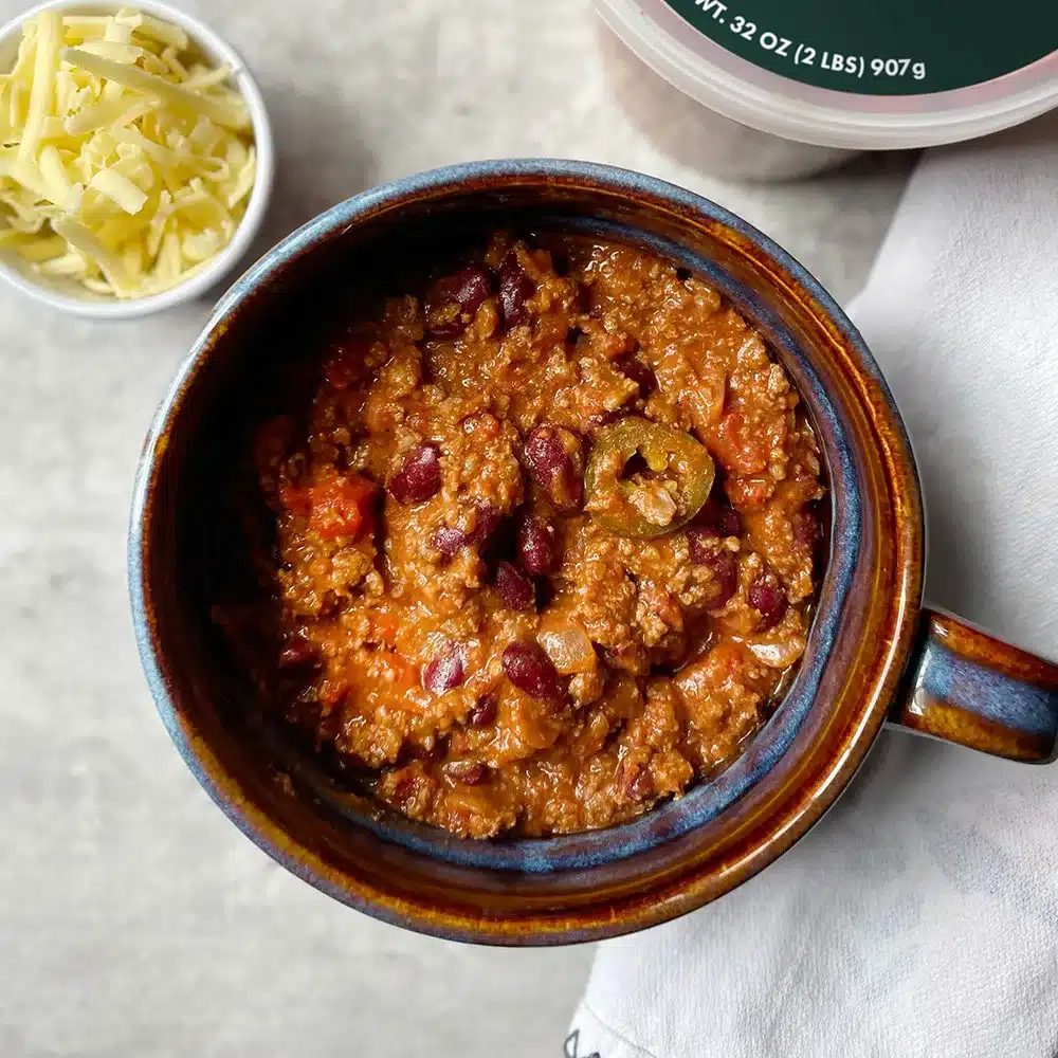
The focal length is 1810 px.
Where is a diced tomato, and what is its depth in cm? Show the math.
Position in the image: (333, 505)
Endpoints: (279, 499), (369, 509)
Apparent size = √((369 - 279)² + (509 - 499)²) = 91 px
Actual size ≈ 1.6 cm
Depth = focal length · actual size / apparent size = 1810 · 1.6 / 91 = 31.8 cm
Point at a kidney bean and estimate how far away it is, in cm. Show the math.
Position in the image: (557, 464)
Endpoints: (542, 425), (572, 509)
Apparent size = √((572 - 542)² + (509 - 425)²) = 89 px
Actual size ≈ 1.5 cm
Depth = focal length · actual size / apparent size = 1810 · 1.5 / 89 = 30.5 cm
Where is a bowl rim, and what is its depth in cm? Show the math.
Position in the image: (680, 889)
Endpoints: (541, 940), (553, 159)
Apparent size = √((553 - 541)² + (940 - 159)²) = 781 px
Actual size ≈ 12.6 cm
Depth = focal length · actual size / apparent size = 1810 · 12.6 / 781 = 29.2 cm
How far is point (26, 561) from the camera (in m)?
0.373
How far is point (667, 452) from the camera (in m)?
0.311
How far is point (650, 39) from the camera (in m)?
0.297
